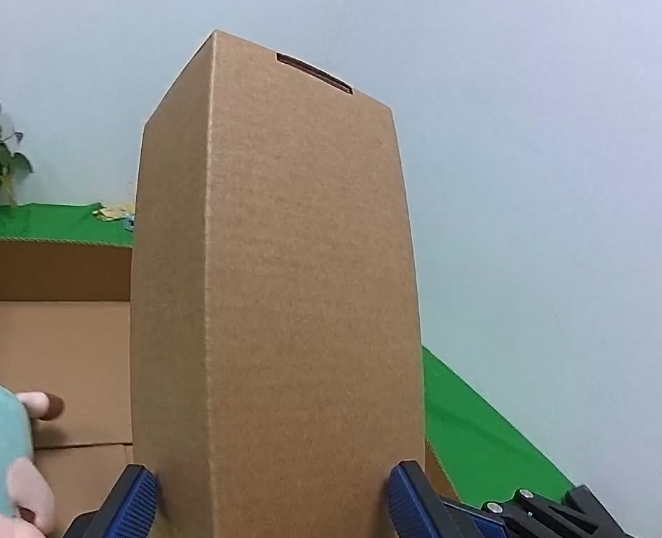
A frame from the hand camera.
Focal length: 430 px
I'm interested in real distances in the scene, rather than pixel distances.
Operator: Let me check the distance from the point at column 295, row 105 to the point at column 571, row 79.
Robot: 83.7 cm.
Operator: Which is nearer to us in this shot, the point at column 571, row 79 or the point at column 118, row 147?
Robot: The point at column 571, row 79.
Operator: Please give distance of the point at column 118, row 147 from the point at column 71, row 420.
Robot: 93.4 cm.
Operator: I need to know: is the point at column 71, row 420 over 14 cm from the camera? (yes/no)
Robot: Yes.
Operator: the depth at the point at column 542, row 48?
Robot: 75.0 cm.
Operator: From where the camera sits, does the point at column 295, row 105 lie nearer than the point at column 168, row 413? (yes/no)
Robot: No.
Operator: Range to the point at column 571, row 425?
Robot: 64.9 cm.
